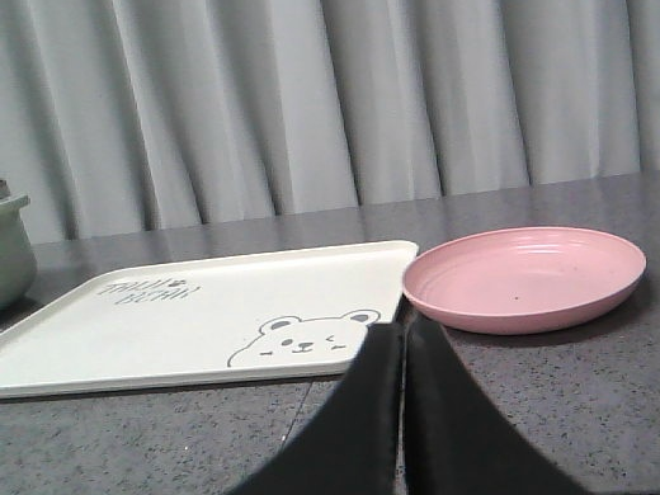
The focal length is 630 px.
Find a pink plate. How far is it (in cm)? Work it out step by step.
Pixel: (526, 281)
Edges: (404, 287), (641, 274)
Apparent span = sqrt((641 - 404)^2 + (287 - 274)^2) = 237 px
True span: about 18.5 cm
Depth = focal length * true span / apparent span = 630 * 18.5 / 237 = 49.2 cm
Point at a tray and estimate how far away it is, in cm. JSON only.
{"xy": [274, 314], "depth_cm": 55.4}
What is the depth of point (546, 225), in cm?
70.6
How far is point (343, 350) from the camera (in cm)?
46.0
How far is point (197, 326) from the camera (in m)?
0.56
